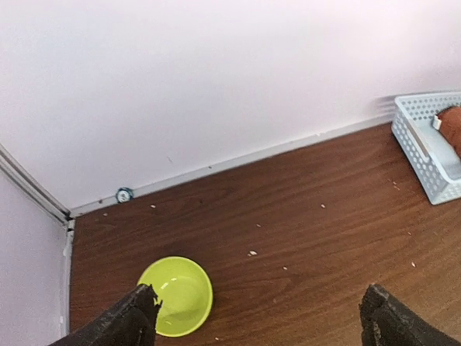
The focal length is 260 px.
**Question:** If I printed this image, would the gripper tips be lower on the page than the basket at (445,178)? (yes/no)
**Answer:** Yes

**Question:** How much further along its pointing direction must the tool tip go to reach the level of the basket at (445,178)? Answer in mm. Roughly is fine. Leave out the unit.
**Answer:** 225

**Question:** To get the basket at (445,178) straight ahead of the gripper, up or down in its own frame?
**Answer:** down

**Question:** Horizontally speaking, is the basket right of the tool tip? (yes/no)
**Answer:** Yes

